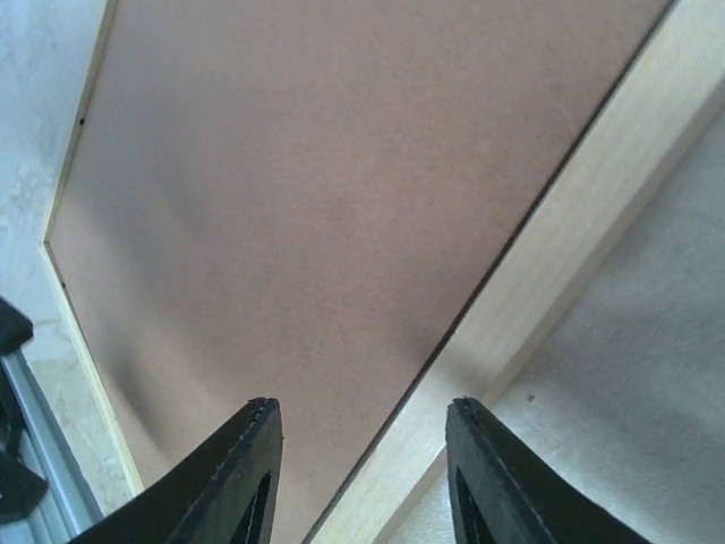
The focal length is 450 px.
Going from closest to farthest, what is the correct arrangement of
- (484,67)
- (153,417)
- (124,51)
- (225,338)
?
1. (484,67)
2. (225,338)
3. (153,417)
4. (124,51)

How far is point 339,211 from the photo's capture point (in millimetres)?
145

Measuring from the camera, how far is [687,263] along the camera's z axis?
3.67 inches

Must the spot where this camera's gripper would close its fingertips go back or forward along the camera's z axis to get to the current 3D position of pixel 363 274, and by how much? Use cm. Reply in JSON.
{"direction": "forward", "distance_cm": 4.2}

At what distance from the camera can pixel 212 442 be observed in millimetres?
72

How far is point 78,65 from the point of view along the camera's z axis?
34.9cm

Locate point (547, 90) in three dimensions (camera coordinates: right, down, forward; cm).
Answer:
(4.4, -4.2, 10.4)

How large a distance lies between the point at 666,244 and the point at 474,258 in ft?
0.138

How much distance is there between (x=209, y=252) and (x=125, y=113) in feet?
0.432

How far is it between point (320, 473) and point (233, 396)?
0.050 metres

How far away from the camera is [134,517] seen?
0.173 ft

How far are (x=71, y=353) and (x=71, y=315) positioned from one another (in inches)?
1.79

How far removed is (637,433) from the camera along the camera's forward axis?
0.319 ft

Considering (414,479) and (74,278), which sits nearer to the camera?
(414,479)

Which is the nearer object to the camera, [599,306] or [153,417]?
[599,306]

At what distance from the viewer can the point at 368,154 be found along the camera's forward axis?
13.9 centimetres

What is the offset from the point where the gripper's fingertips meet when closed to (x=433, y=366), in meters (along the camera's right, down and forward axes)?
(0.018, -0.007, 0.024)

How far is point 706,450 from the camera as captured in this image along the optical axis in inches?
3.52

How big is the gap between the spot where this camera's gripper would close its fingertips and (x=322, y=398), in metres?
0.053

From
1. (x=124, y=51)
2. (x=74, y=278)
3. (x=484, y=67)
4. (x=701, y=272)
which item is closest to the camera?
(x=701, y=272)

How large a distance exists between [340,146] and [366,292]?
5.0 centimetres

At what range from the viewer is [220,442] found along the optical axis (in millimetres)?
72

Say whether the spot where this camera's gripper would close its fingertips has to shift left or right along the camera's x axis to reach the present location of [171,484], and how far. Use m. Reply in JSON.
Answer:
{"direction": "left", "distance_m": 0.027}

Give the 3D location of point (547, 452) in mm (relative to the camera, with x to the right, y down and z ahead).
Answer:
(46, 45, 109)

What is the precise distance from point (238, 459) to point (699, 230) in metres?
0.101

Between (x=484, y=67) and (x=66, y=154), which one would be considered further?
(x=66, y=154)

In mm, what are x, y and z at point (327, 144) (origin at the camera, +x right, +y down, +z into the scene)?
(-12, -42, 151)
